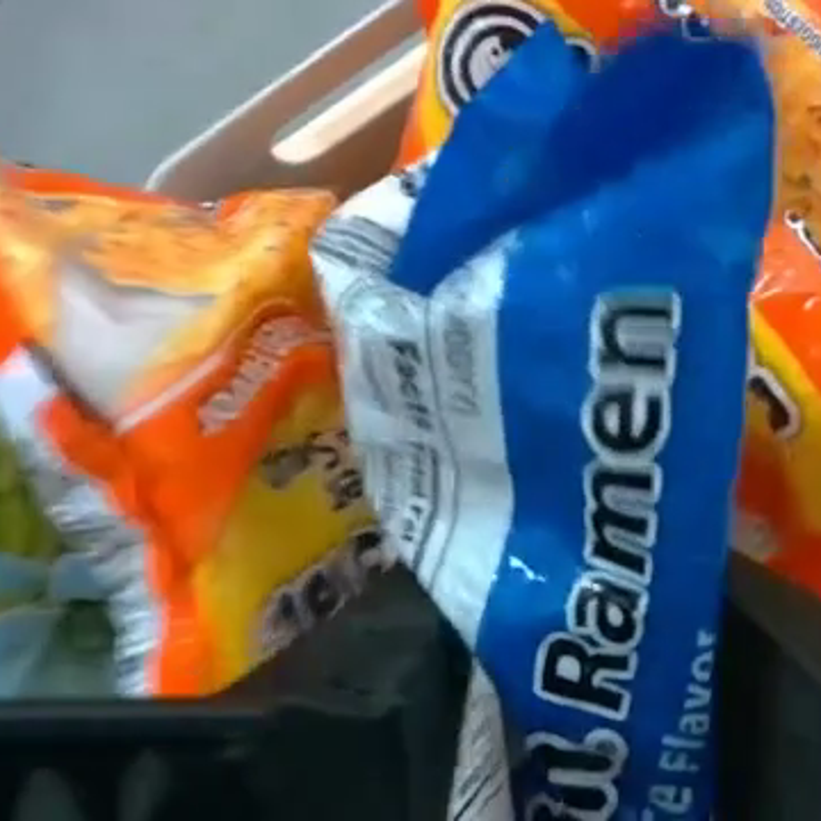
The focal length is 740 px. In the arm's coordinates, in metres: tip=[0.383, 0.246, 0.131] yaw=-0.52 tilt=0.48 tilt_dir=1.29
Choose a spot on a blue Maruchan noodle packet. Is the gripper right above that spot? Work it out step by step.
Blue Maruchan noodle packet: at (539, 263)
Going straight down, the gripper lands at: (564, 546)
Gap right in the image ≈ 0.001 m
Gap up in the image ≈ 0.027 m
Image right, in the arm's axes = (cos(yaw), sin(yaw)) = (cos(-0.52), sin(-0.52)) = (0.868, -0.497)
Image up, in the arm's axes = (-sin(yaw), cos(yaw)) = (0.497, 0.868)
Move = gap right × image right + gap up × image up = 0.001 × (0.868, -0.497) + 0.027 × (0.497, 0.868) = (0.014, 0.023) m
Target = tip + move = (0.383, 0.246) + (0.014, 0.023) = (0.397, 0.269) m
Distance to move = √(0.014² + 0.023²) = 0.027 m
Lined up (within 0.02 m)? 0.027 ≥ 0.02, so no
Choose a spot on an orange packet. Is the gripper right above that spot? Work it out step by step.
Orange packet: at (128, 306)
Going straight down, the gripper lands at: (564, 546)
Gap right in the image ≈ -0.063 m
Gap up in the image ≈ 0.035 m
Image right, in the arm's axes = (cos(yaw), sin(yaw)) = (cos(-0.52), sin(-0.52)) = (0.868, -0.497)
Image up, in the arm's axes = (-sin(yaw), cos(yaw)) = (0.497, 0.868)
Move = gap right × image right + gap up × image up = -0.063 × (0.868, -0.497) + 0.035 × (0.497, 0.868) = (-0.037, 0.062) m
Target = tip + move = (0.383, 0.246) + (-0.037, 0.062) = (0.346, 0.308) m
Distance to move = √((-0.037)² + 0.062²) = 0.072 m
Lined up (within 0.02 m)? 0.072 ≥ 0.02, so no
